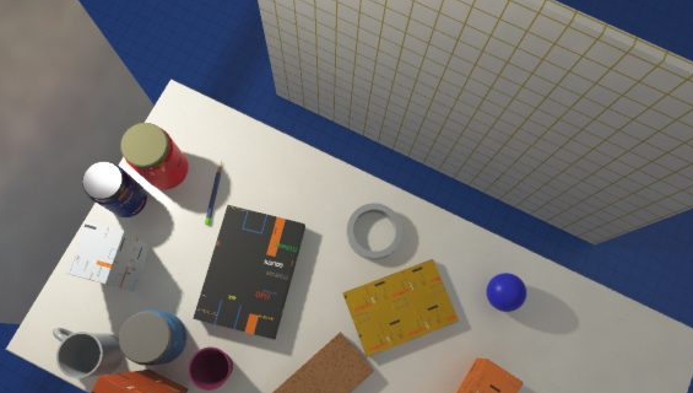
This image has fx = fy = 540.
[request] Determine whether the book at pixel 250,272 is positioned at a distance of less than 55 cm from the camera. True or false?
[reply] False.
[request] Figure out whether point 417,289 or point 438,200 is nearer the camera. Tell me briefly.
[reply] Looks like point 417,289.
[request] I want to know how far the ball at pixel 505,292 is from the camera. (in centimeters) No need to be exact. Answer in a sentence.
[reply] The ball at pixel 505,292 sits about 88 cm away.
